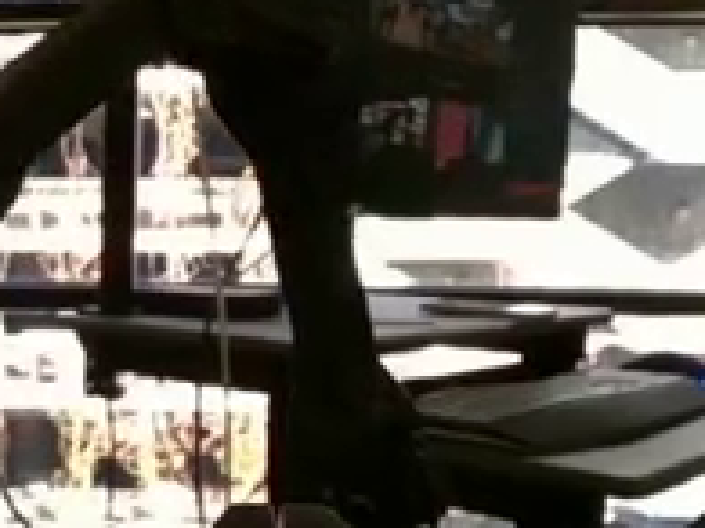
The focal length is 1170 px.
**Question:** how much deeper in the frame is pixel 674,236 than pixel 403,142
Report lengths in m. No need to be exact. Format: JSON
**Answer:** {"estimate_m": 2.2}

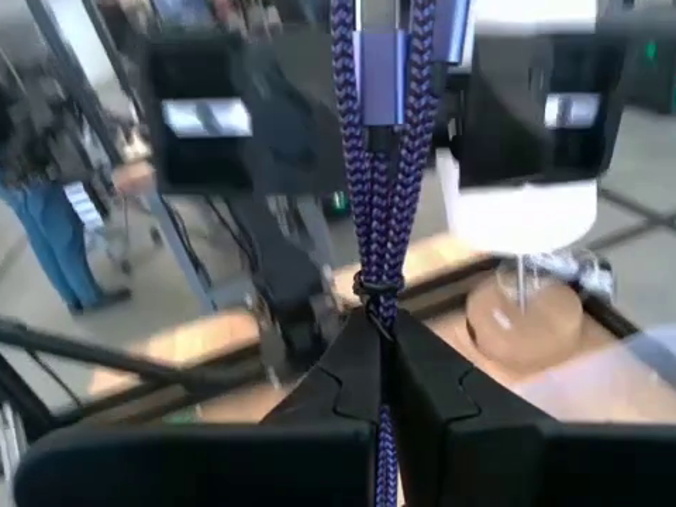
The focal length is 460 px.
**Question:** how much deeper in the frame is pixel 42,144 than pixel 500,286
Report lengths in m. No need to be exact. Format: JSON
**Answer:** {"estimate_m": 1.1}

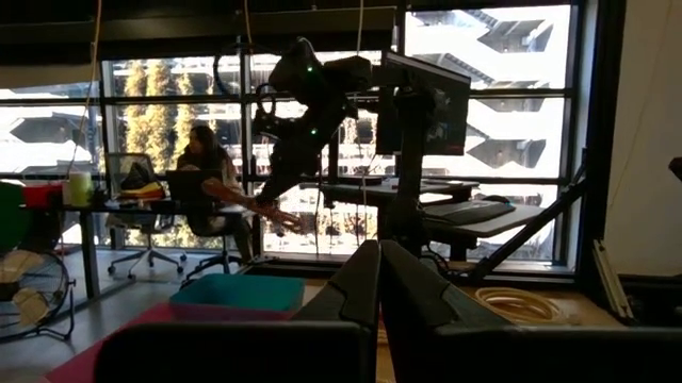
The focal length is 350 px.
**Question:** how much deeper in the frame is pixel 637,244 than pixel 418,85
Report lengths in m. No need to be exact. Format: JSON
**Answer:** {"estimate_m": 2.0}

